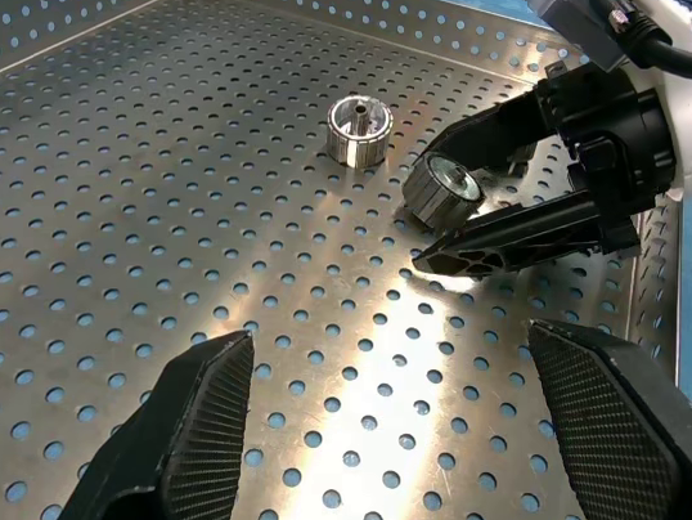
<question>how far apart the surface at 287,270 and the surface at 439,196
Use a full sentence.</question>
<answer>The estimated distance from the surface at 439,196 to the surface at 287,270 is 8.1 centimeters.</answer>
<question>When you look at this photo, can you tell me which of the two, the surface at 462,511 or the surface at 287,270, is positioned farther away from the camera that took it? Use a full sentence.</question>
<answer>Comparing the surface at 462,511 with the surface at 287,270, the object at greater depth is the surface at 287,270.</answer>
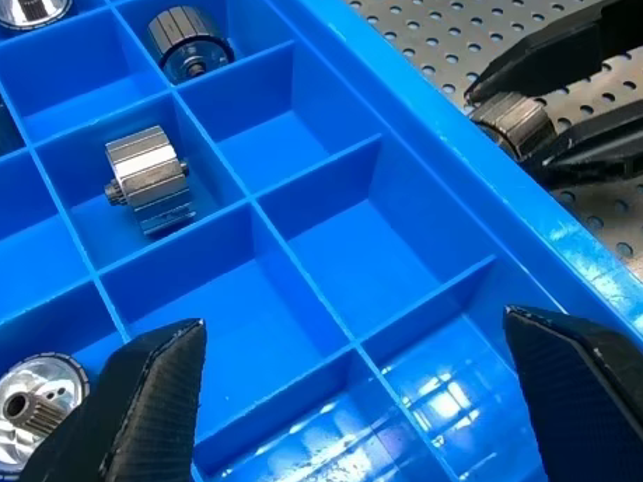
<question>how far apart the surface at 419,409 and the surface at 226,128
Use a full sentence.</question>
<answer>The estimated distance from the surface at 226,128 to the surface at 419,409 is 13.2 centimeters.</answer>
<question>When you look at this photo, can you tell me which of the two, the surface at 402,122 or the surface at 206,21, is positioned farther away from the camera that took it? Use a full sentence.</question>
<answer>Comparing the surface at 402,122 with the surface at 206,21, the object at greater depth is the surface at 206,21.</answer>
